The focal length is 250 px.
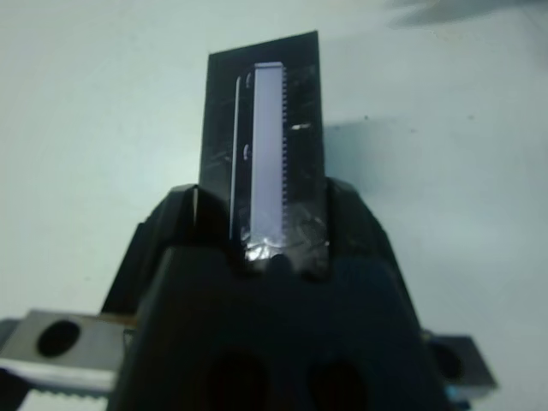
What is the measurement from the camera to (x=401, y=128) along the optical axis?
7.27 inches

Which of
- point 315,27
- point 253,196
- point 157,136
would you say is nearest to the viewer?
point 253,196

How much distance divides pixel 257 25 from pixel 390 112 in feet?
0.455

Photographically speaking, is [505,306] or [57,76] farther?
[57,76]

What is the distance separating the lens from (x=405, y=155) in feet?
0.600

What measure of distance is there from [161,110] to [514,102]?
28.1 cm

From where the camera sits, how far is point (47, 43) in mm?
291

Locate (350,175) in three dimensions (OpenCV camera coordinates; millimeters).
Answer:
(68, -24, 193)

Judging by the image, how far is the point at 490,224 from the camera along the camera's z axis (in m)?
0.165

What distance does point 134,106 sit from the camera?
0.254m

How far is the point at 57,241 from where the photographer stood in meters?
0.273

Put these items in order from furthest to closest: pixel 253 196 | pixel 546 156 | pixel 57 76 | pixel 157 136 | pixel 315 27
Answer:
pixel 57 76 > pixel 157 136 > pixel 315 27 > pixel 546 156 > pixel 253 196

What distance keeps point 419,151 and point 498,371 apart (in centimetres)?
15.6

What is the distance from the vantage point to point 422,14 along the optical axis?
184 millimetres

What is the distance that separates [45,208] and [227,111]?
287mm

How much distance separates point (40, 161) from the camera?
28.4 centimetres

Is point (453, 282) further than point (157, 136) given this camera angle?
No

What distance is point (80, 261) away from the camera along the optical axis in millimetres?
263

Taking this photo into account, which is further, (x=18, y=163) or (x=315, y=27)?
(x=18, y=163)

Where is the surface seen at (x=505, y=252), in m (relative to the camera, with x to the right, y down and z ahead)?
(0.160, 0.029, 0.162)

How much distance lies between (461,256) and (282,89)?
0.540 ft

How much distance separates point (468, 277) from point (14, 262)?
44.6 cm

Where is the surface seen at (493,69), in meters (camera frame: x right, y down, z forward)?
(0.161, -0.095, 0.169)
